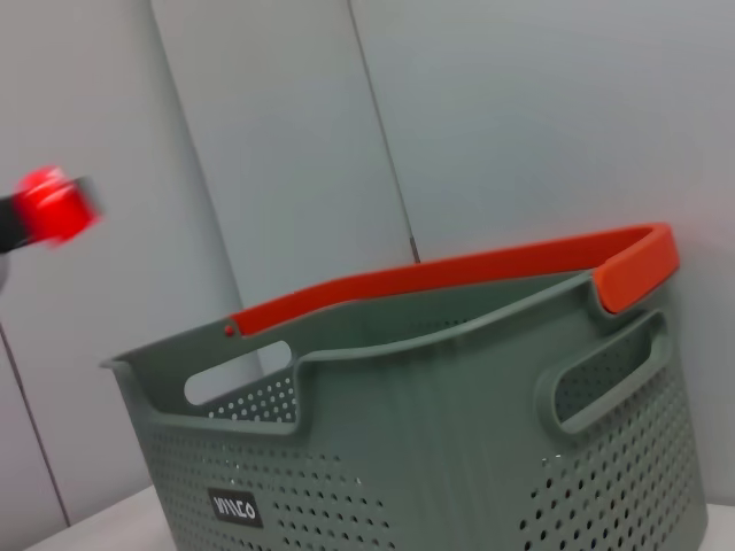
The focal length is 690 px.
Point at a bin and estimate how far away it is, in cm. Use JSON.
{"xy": [459, 459], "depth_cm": 29.0}
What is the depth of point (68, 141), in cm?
83.4
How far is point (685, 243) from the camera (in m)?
0.420
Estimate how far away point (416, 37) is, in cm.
53.4
